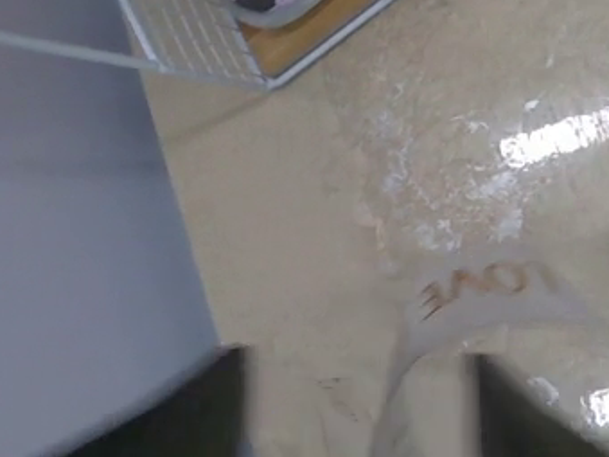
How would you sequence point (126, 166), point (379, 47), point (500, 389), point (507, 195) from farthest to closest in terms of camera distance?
point (126, 166) > point (379, 47) > point (507, 195) > point (500, 389)

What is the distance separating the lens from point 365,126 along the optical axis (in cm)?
32.9

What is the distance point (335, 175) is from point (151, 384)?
0.149 m

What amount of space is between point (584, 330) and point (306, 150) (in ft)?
0.512

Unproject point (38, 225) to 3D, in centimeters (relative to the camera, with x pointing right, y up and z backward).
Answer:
(-12.6, 0.1, -35.3)

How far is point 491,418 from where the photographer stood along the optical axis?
0.106 m

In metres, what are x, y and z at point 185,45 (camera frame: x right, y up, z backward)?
(-0.051, 0.080, -0.318)

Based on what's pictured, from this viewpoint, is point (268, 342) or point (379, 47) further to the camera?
point (268, 342)

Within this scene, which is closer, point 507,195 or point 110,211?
point 507,195

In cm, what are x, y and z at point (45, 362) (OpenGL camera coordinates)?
(-11.7, -6.1, -33.4)

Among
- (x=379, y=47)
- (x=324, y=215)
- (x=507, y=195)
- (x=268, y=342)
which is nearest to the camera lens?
(x=507, y=195)

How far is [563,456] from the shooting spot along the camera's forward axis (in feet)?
0.277

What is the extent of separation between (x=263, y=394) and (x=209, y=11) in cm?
19.4

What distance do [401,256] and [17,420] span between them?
0.182 m

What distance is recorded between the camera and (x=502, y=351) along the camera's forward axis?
0.304m

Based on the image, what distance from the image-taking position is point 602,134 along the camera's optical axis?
0.899 feet

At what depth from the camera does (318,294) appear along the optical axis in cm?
35.1

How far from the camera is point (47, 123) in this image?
1.232 feet

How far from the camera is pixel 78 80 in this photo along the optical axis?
0.401 metres

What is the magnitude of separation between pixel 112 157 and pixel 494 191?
0.217 meters

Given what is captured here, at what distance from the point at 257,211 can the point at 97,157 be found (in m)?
0.097

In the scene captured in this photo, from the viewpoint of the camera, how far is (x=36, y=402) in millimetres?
325

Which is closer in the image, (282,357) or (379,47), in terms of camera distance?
(379,47)
